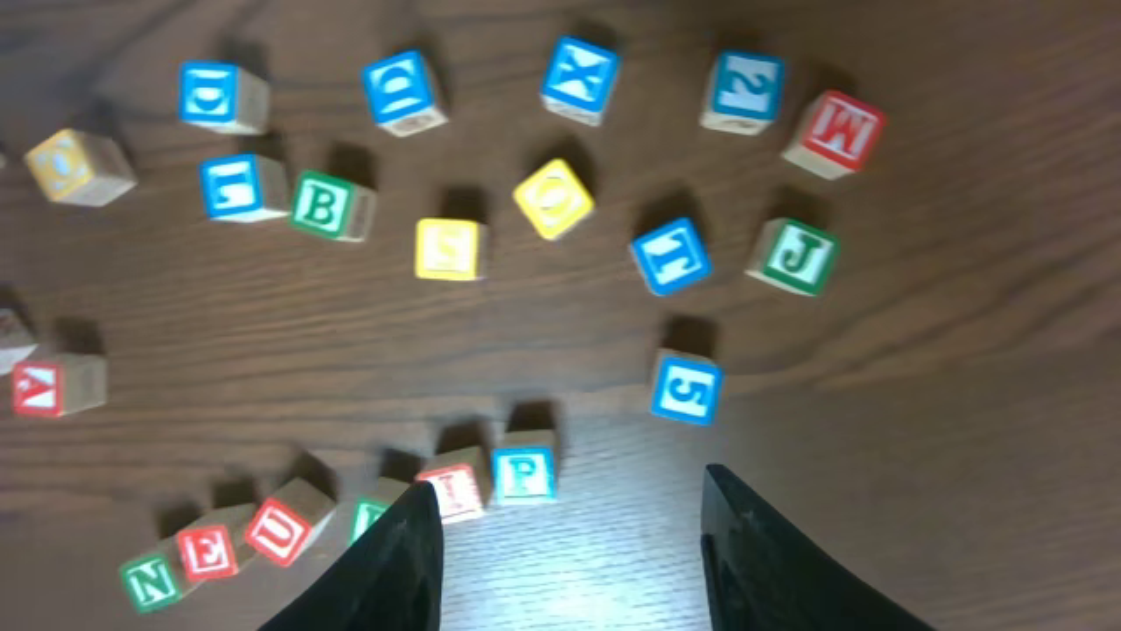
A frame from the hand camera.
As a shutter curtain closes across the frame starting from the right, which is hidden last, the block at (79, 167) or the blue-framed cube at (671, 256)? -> the block
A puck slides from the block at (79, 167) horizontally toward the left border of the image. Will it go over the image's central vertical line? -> no
